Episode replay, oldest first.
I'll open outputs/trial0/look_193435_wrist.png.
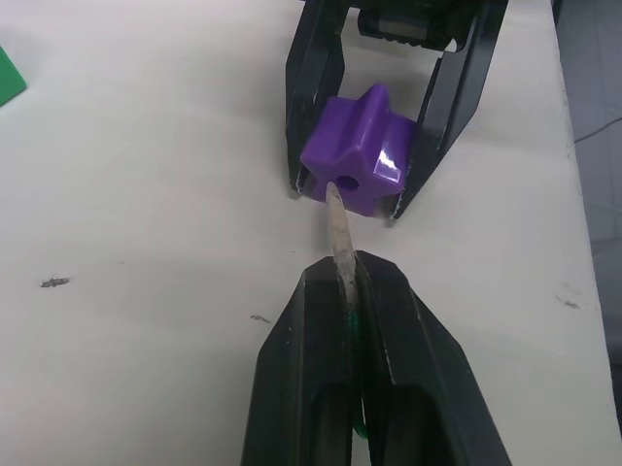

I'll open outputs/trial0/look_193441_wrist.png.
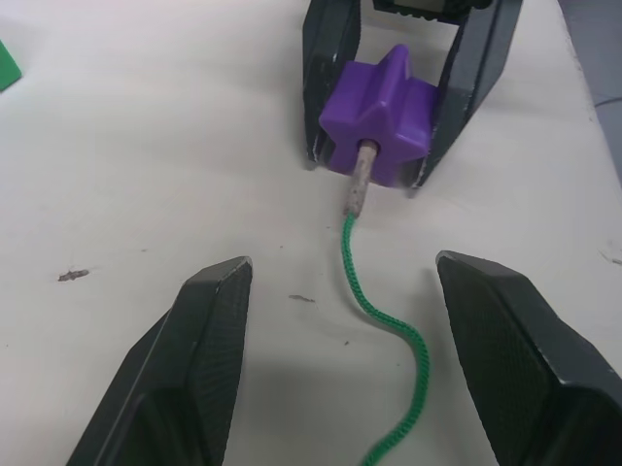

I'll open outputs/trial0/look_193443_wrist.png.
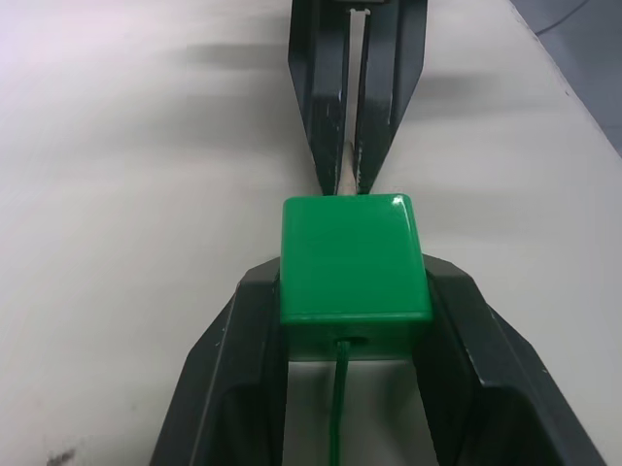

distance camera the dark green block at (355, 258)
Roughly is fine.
Around 3 in.
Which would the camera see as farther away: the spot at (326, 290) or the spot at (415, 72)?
The spot at (415, 72).
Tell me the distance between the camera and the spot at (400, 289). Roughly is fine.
Around 3 in.
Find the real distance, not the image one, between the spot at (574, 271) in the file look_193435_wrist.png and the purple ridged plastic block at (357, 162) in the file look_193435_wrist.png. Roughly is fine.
Around 3 in.
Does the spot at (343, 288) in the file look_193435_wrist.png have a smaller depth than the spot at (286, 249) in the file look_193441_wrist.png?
Yes.
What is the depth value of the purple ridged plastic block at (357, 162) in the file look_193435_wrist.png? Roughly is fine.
Around 5 in.
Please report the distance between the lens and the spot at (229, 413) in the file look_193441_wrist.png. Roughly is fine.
Around 3 in.
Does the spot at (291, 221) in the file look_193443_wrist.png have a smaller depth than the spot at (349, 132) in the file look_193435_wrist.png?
Yes.
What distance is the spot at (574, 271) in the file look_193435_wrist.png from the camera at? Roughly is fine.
Around 5 in.
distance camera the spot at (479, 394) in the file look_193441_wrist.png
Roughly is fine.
Around 3 in.
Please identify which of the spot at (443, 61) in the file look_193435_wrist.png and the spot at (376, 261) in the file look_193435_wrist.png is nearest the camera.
The spot at (376, 261) in the file look_193435_wrist.png.
